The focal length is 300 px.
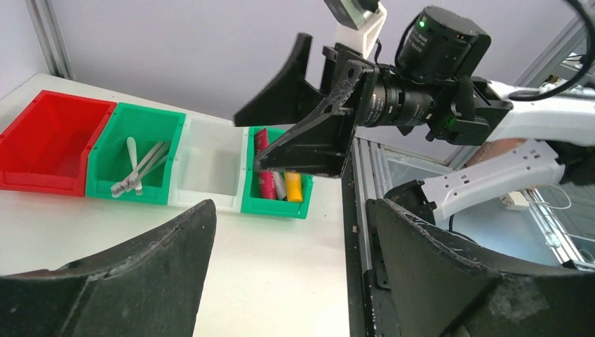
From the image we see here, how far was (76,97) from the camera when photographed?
533 millimetres

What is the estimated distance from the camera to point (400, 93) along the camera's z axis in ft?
0.966

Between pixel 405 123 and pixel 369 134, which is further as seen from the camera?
pixel 369 134

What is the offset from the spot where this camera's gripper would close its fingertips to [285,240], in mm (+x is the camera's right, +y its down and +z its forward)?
(-24, 111, 398)

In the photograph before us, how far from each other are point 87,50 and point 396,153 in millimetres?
787

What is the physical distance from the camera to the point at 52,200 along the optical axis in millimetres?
476

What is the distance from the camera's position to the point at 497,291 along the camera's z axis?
0.058 meters

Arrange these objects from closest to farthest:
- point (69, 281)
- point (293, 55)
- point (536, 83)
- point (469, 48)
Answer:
1. point (69, 281)
2. point (469, 48)
3. point (293, 55)
4. point (536, 83)

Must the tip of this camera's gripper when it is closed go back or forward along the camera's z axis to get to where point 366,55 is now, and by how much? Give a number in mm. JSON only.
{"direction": "forward", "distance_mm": 116}

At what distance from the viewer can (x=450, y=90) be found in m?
0.303

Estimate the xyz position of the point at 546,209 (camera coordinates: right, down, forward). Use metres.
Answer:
(0.685, 0.111, 0.825)

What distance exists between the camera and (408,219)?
0.111 meters

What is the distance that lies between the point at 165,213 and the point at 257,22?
0.421 meters

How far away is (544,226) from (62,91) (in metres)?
1.192

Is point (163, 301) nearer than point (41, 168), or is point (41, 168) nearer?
point (163, 301)

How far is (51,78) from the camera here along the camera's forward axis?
654mm

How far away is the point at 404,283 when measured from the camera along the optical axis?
11.0 centimetres

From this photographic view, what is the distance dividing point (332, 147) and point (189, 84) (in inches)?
22.72

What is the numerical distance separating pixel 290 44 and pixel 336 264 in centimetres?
46.5

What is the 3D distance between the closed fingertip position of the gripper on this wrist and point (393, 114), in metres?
0.196

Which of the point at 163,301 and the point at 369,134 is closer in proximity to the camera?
the point at 163,301

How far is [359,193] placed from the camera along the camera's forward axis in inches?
26.64

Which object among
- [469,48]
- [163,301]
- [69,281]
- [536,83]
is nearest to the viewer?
[69,281]

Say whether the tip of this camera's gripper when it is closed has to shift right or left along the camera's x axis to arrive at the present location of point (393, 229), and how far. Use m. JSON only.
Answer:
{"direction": "right", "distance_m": 0.040}

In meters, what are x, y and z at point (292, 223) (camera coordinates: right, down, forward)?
(-0.012, 0.103, 0.576)

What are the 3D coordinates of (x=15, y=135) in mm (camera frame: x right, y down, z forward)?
(-438, -53, 462)

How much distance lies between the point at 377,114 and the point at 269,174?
31.3 centimetres
